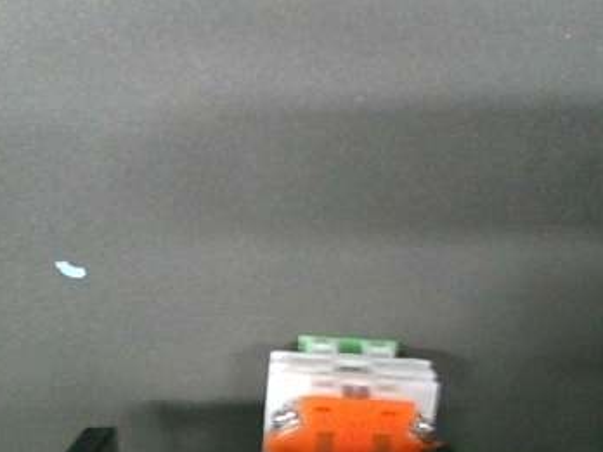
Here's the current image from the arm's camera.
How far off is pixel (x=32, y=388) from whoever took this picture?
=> 16.7 centimeters
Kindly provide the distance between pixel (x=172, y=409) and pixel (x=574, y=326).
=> 10.2 centimeters
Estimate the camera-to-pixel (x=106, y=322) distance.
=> 16.2 centimeters
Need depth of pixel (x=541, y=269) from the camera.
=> 15.7 centimeters
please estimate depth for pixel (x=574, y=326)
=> 16.2 centimeters
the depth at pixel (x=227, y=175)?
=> 15.1 centimeters
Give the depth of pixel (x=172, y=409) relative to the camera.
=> 16.9 centimeters
